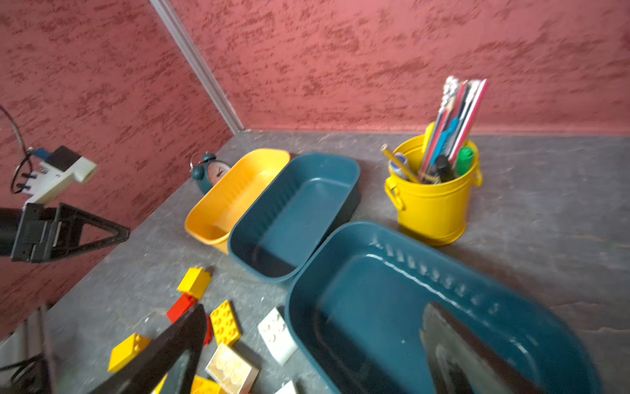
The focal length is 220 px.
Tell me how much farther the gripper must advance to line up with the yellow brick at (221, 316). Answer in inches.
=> 7 inches
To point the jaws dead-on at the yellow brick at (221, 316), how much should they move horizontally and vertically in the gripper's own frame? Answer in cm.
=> left: 14 centimeters, down: 24 centimeters
